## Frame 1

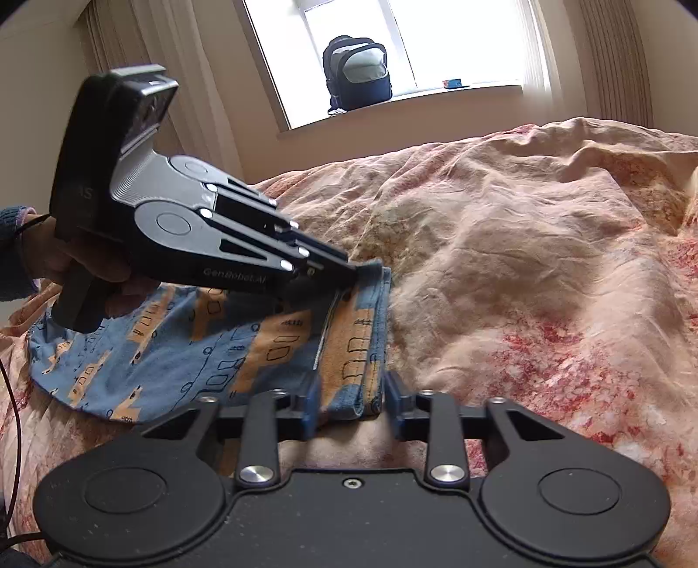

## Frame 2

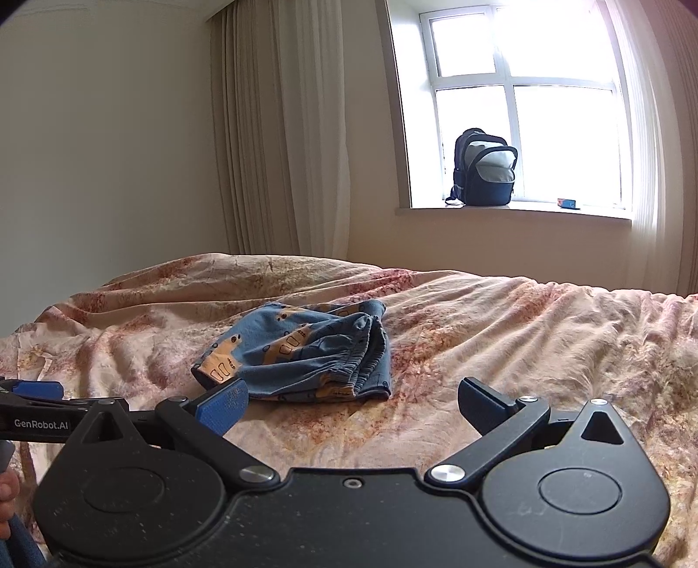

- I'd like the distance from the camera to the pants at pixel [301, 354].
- It's roughly 371 millimetres from the lens.
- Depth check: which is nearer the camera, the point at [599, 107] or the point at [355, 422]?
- The nearer one is the point at [355, 422].
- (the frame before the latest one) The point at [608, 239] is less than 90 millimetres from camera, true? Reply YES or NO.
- NO
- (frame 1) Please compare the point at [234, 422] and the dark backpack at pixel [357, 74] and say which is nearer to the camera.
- That's the point at [234, 422].
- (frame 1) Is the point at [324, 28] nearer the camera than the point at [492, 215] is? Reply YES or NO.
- NO
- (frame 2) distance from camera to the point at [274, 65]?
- Somewhere near 1716 millimetres.
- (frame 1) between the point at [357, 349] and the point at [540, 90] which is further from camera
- The point at [540, 90] is the more distant one.
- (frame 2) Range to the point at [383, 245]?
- 1864 millimetres, roughly.
